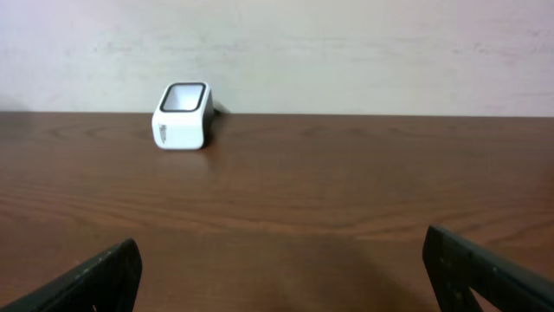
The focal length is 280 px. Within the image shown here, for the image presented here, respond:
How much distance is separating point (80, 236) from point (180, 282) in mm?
149

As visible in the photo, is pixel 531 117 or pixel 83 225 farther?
pixel 531 117

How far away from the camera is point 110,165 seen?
0.458 meters

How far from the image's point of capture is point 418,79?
0.549 metres

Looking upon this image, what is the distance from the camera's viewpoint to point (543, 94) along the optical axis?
537 millimetres

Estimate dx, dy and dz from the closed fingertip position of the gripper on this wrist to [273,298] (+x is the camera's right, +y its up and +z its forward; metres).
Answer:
(-0.001, -0.097, 0.162)

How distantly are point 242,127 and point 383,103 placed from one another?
0.968ft

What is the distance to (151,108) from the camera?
646mm

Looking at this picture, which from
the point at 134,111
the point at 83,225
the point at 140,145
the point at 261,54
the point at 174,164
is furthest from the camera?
the point at 134,111

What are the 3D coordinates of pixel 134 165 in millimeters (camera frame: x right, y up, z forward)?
(-228, -17, 457)

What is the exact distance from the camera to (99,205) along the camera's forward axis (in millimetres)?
372

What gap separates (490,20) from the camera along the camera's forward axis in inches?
19.08

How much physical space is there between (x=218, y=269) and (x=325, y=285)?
0.108 metres

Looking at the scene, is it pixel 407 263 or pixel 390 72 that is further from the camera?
pixel 390 72

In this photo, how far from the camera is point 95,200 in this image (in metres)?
0.383

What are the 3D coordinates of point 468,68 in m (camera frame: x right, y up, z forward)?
(0.368, 0.164, 0.527)

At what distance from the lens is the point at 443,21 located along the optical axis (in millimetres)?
493

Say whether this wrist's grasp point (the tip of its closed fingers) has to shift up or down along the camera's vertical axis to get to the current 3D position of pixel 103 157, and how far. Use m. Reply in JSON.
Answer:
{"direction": "up", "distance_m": 0.031}

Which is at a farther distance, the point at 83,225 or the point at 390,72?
the point at 390,72

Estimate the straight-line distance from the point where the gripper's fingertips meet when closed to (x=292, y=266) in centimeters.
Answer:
20.8

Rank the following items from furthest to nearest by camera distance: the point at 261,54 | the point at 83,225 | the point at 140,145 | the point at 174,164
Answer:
the point at 261,54 > the point at 140,145 > the point at 174,164 > the point at 83,225

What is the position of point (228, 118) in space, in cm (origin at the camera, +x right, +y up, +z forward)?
(-10.0, 7.9, 60.9)

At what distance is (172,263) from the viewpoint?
29.2 cm

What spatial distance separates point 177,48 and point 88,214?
1.193ft

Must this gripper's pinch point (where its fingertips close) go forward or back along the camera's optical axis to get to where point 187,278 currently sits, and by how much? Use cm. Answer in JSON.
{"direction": "forward", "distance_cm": 18.2}

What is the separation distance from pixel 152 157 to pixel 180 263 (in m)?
0.241

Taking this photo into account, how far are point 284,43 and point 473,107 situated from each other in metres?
0.402
